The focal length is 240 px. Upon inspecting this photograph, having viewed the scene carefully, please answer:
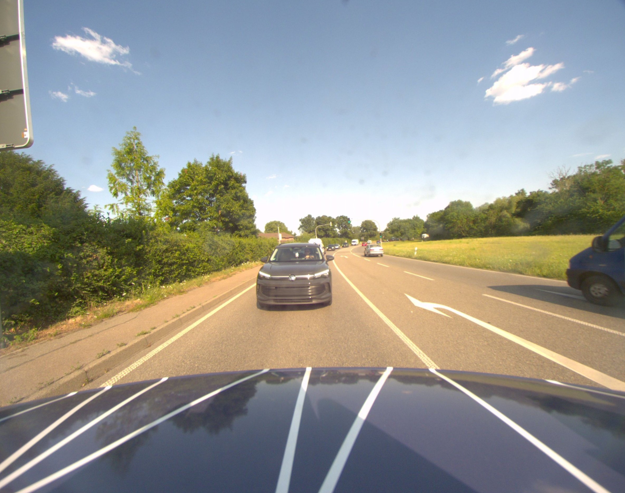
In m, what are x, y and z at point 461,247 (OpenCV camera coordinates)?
(15.89, 0.14, 25.96)

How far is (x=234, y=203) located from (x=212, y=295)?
609 inches

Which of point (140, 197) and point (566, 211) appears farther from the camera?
point (566, 211)

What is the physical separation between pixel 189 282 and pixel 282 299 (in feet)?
22.2

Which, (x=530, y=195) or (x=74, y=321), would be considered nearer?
(x=74, y=321)

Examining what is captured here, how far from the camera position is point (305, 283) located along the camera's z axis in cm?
524

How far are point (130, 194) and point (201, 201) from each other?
6196 millimetres

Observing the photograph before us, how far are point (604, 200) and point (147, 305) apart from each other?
71186 mm

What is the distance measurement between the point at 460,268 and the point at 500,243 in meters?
17.1

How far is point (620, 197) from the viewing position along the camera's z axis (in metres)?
42.6

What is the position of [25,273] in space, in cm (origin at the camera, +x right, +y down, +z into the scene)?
(-536, 51, 437)

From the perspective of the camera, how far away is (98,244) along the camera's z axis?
6123mm

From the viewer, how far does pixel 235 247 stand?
52.3ft

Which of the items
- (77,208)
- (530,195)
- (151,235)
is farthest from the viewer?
(530,195)

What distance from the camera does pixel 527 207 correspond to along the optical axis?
70651mm

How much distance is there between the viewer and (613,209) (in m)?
41.8

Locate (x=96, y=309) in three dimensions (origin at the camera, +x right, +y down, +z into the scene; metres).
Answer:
(-5.32, 1.55, 5.78)

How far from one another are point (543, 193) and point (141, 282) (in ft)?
293

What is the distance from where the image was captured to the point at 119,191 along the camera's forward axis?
528 inches

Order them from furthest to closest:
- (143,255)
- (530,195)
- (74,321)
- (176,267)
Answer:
(530,195), (176,267), (143,255), (74,321)

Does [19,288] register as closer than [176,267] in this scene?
Yes

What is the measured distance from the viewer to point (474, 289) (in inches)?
307

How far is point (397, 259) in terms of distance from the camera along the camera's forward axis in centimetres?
2189
